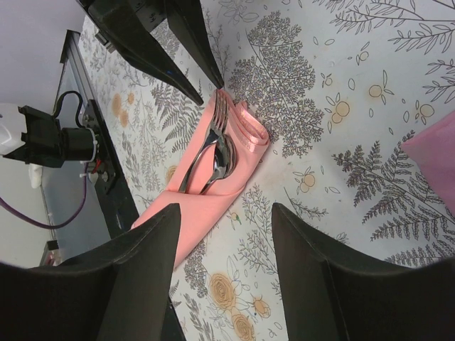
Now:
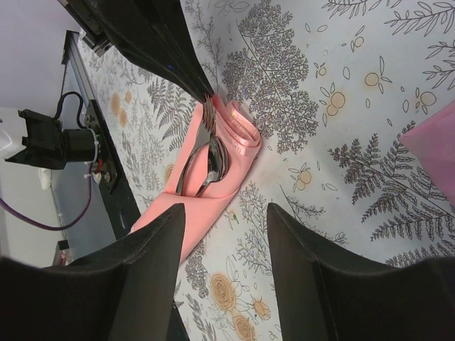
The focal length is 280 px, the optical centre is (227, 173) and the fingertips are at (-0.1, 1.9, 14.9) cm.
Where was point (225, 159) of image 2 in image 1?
[233, 157]
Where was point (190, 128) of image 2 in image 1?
[199, 127]
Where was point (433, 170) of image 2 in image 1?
[430, 176]
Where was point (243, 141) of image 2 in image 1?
[253, 138]
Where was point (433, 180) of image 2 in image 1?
[430, 184]
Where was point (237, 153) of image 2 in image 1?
[246, 150]
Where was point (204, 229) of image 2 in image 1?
[205, 229]
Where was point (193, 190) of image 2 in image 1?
[197, 188]
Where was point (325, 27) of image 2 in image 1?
[332, 41]
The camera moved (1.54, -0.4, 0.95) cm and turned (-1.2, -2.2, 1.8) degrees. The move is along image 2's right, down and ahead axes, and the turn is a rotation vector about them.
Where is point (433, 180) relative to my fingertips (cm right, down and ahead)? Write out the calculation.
In image 1: (430, 184)
Lens distortion: small, but the shift is too small to rely on once the turn is undone
Estimated depth ≈ 14.6 cm
Right of the camera ≈ 10.9 cm
Down from the camera ≈ 0.3 cm
Offset = (right, down, depth) - fingertips = (10.9, 0.3, 14.6) - (-0.1, 1.9, 14.9) = (11.0, -1.6, -0.3) cm
Would closing now pinch that exact spot? no
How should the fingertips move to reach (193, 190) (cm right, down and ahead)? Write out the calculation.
In image 1: (197, 188)
Lens distortion: small
Corrected for the turn = (197, 188) rotated by (1.2, 2.2, -1.8) degrees = (208, 183)
Shift in x = 208 - 193 = 15 px
Pixels from centre = 208 - 227 = -19 px
Depth = (focal length · move right - pixels from centre · move ahead) / shift = (280 · 1.54 - (-19) · 0.95) / 15 = (431.2 - (-18.05)) / 15 = 449.25 / 15 = 29.9 cm
Right of the camera = (x - centre x) · depth / focal length = (193 - 227) · 29.9 / 280 = -3.6 cm
Down from the camera = (y - centre y) · depth / focal length = (190 - 173) · 29.9 / 280 = 1.8 cm
Offset = (right, down, depth) - fingertips = (-3.6, 1.8, 29.9) - (-0.1, 1.9, 14.9) = (-3.5, -0.1, 15.0) cm
Would closing now pinch that exact spot? no
